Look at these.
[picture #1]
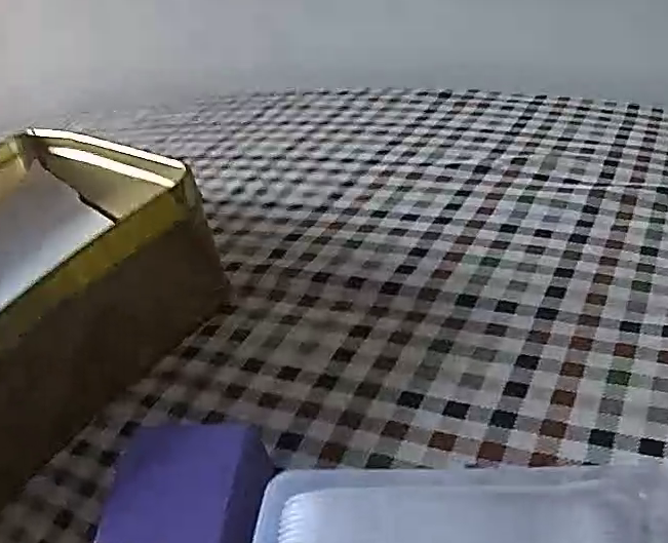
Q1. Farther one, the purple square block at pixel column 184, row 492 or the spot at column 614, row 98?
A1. The spot at column 614, row 98.

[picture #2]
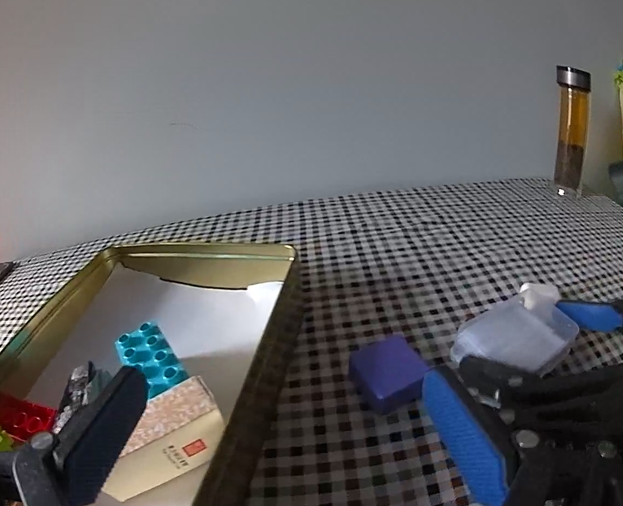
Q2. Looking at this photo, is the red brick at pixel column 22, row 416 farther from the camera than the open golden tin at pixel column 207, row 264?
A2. No.

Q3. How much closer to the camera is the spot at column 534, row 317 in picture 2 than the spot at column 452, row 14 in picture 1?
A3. 7.9 inches.

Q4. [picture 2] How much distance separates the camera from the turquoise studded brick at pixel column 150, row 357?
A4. 6.5 inches.

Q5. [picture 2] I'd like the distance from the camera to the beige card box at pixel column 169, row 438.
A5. 4.8 inches.

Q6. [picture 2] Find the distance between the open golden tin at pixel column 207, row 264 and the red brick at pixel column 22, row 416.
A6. 7.8 inches.

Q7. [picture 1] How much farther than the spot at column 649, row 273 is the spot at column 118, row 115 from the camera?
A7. 11.5 inches.

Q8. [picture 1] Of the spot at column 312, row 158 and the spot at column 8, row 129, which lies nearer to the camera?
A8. The spot at column 312, row 158.

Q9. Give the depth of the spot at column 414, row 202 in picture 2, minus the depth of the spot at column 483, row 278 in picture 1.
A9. 8.3 inches.

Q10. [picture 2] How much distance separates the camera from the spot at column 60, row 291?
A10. 8.6 inches.

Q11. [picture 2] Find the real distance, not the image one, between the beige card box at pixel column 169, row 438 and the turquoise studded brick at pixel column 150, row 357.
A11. 2.3 inches.

